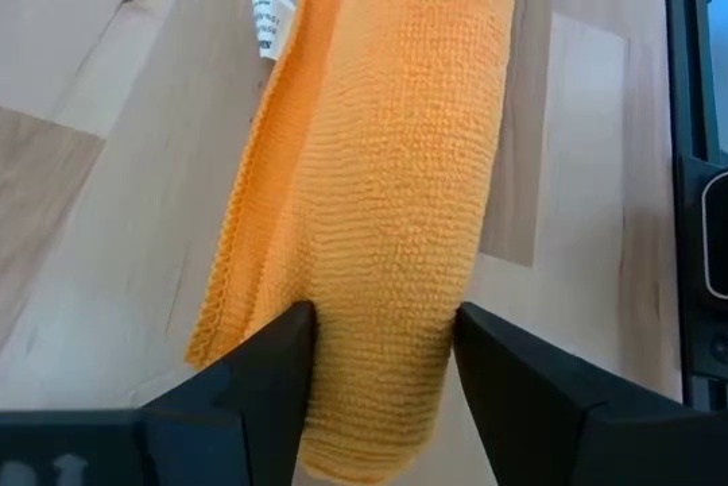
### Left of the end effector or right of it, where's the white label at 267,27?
That's left.

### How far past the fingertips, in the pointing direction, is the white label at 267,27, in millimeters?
Roughly 36 mm ahead of the tips.

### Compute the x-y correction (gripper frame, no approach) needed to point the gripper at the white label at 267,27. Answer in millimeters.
Move 30 mm left and 71 mm up.

